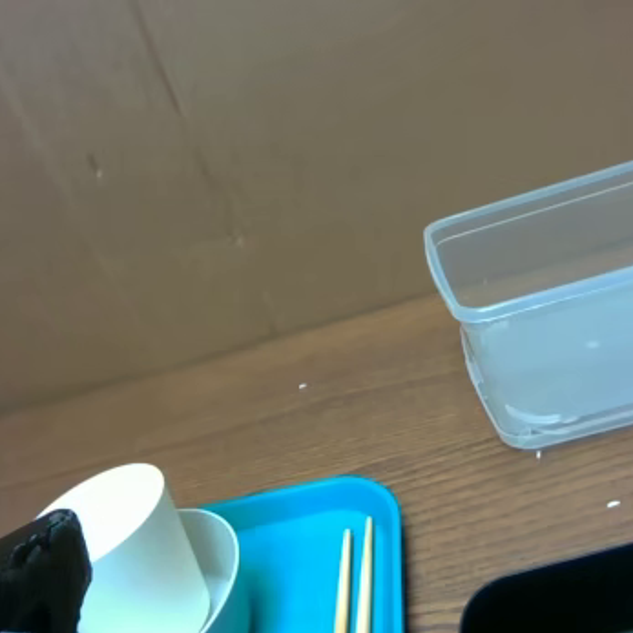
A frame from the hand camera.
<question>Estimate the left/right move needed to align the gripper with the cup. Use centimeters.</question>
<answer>left: 10.5 centimeters</answer>
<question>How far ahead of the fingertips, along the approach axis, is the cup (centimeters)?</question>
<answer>12.8 centimeters</answer>
